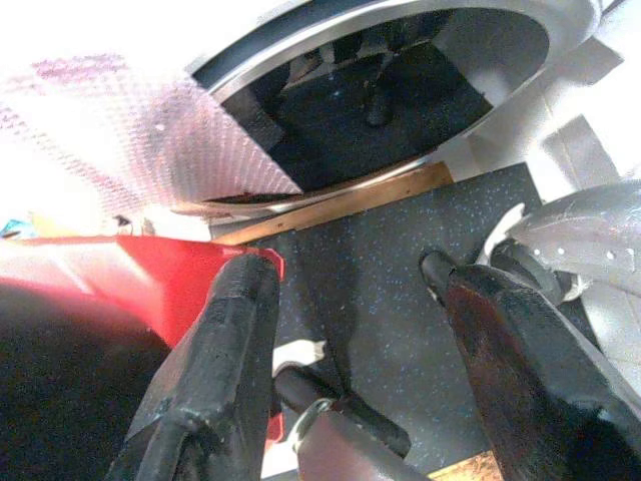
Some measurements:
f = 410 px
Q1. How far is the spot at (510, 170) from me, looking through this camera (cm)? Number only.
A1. 77.1

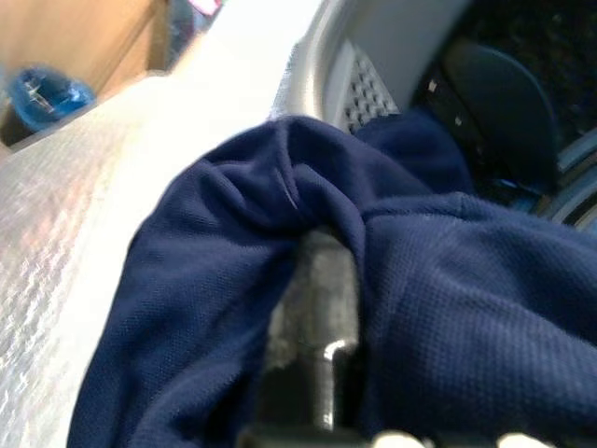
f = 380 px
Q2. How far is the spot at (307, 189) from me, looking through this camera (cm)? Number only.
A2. 9.0

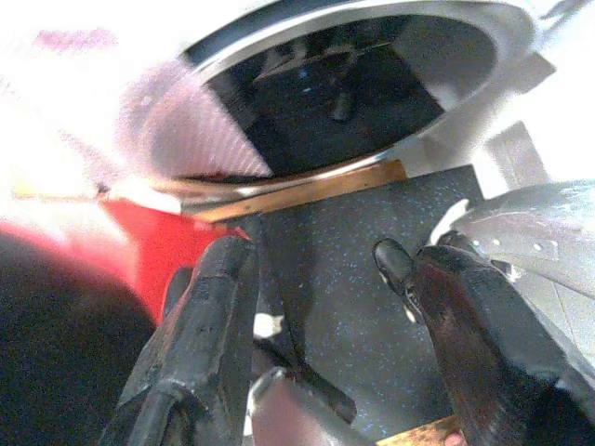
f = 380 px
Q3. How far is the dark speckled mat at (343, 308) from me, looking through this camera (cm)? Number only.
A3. 72.8

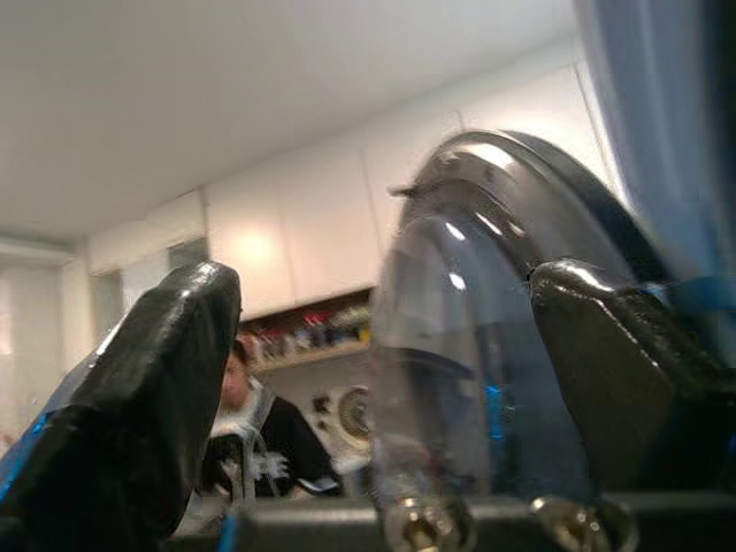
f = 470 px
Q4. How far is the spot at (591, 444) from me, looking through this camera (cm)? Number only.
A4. 7.8

